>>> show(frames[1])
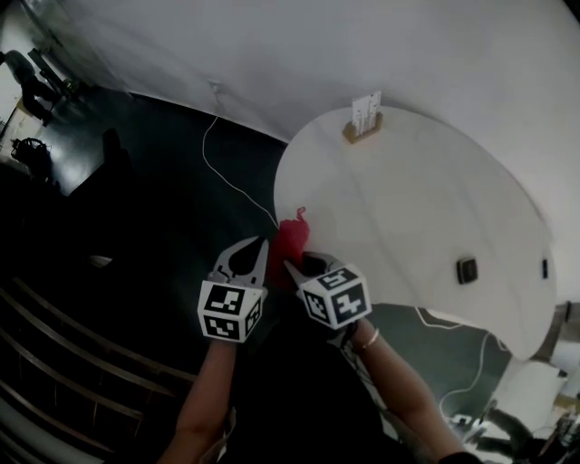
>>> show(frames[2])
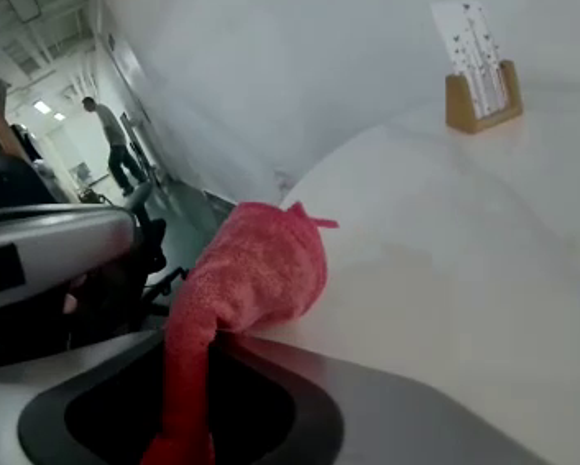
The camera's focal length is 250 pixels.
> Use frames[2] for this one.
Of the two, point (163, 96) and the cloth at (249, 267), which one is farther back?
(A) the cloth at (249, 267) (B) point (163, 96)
(B) point (163, 96)
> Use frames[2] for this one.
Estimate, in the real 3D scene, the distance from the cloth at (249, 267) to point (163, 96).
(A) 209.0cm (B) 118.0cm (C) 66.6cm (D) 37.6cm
(A) 209.0cm
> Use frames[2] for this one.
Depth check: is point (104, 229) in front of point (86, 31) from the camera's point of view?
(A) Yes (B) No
(A) Yes
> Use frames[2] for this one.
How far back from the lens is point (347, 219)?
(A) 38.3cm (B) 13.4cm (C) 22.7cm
(C) 22.7cm
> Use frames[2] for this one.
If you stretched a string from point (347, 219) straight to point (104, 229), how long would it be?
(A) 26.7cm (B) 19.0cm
(B) 19.0cm
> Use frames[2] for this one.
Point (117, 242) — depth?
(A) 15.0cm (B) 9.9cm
(B) 9.9cm
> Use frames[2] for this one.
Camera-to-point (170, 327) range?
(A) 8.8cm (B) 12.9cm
(A) 8.8cm
